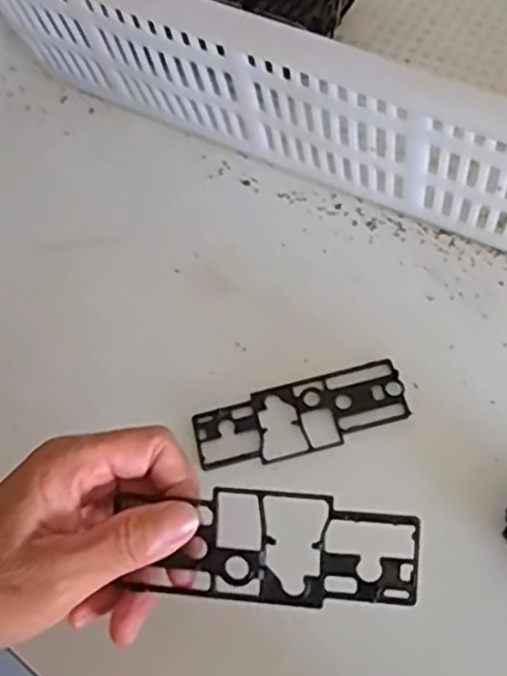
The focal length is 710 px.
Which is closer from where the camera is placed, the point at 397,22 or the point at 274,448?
the point at 274,448

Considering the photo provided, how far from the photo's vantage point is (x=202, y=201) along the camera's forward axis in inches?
19.54

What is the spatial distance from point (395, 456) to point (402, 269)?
0.13 m

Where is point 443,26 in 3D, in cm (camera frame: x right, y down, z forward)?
(15.0, -24.5, 55.4)

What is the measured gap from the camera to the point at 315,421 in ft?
1.32

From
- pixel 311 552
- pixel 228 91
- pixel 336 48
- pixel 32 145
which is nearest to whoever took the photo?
pixel 311 552

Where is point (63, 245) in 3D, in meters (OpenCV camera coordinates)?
(-0.128, -0.062, 0.494)

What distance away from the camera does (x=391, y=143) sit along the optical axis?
40.9 cm

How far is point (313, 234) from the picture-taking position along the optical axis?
0.47 meters

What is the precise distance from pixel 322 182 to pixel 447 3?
0.21 metres

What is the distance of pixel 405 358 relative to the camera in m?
0.42

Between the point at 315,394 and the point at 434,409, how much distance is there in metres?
0.07

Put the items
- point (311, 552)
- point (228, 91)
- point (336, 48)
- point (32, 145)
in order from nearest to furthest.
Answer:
point (311, 552), point (336, 48), point (228, 91), point (32, 145)

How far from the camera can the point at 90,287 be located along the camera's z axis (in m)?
0.48

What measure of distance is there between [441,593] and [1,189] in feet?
1.27

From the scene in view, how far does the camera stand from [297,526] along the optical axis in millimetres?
271

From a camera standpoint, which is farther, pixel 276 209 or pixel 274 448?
pixel 276 209

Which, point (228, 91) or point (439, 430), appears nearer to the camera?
point (439, 430)

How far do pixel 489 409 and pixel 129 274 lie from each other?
0.25 metres

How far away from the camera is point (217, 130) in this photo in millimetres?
498

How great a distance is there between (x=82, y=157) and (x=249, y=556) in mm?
354

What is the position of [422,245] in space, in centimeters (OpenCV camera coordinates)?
(11.1, -6.0, 45.9)

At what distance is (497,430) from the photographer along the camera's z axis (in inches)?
15.48
